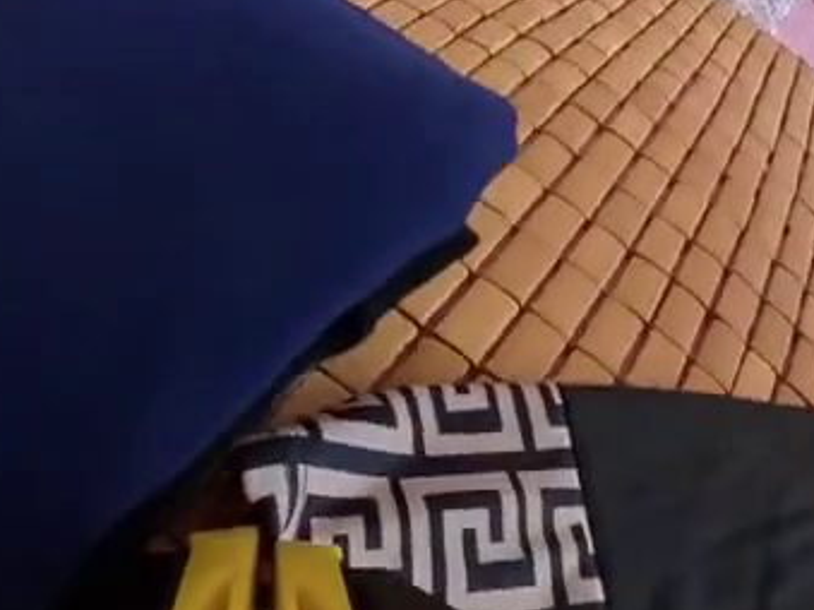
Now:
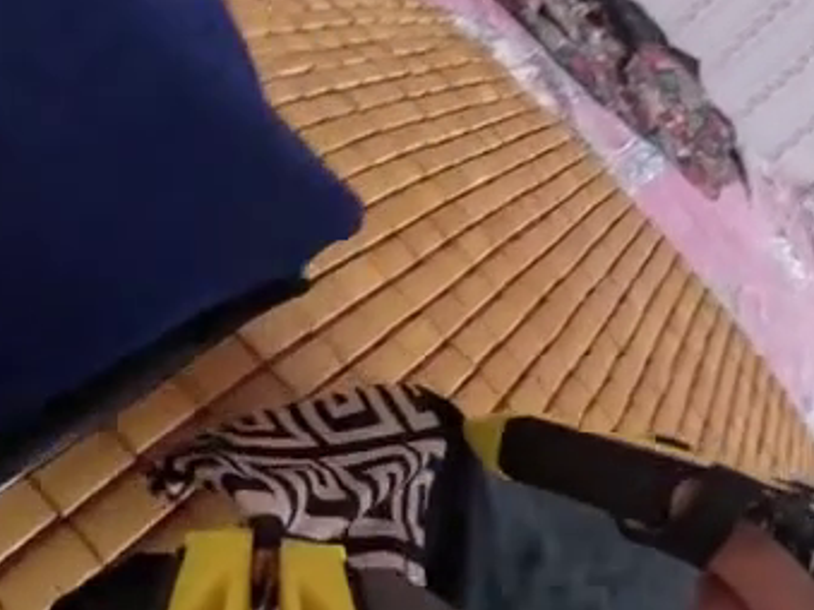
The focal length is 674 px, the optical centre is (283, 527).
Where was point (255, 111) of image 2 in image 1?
[340, 13]
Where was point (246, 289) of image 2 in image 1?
[404, 263]
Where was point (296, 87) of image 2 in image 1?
out of view
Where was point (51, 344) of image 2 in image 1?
[129, 420]
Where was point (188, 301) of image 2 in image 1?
[312, 305]
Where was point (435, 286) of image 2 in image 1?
[601, 184]
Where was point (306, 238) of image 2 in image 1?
[456, 172]
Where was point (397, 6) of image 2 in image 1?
out of view
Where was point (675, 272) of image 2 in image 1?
out of view
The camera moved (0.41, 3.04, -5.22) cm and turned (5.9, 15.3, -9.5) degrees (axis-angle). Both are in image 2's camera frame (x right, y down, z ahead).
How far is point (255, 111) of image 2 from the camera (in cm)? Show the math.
Same point in image 1: (340, 13)
Lens distortion: too large to triangulate
Depth by eye: about 19.0 cm
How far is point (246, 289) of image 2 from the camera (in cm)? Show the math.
Same point in image 1: (404, 263)
Lens distortion: too large to triangulate
Depth by eye: about 18.1 cm
